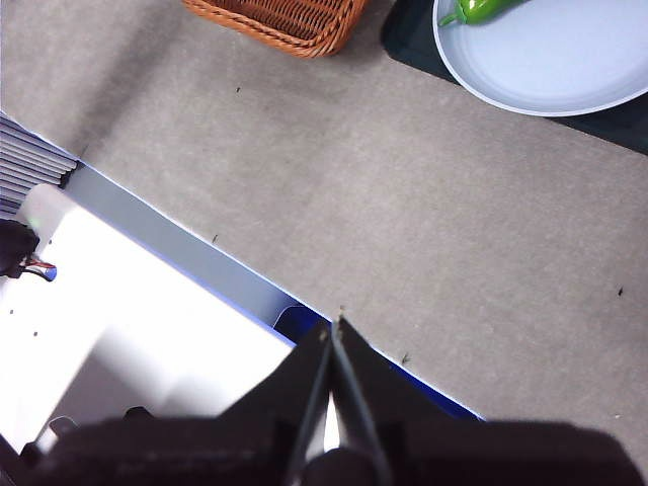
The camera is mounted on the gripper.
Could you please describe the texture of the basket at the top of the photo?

The basket has a woven, wicker-like texture.

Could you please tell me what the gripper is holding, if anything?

The gripper does not appear to be holding anything.

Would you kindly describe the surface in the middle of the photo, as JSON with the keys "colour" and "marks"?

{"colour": "greyish-beige", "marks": "a few small dark specks"}

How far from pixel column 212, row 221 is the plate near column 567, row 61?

About 0.344 metres, straight-line.

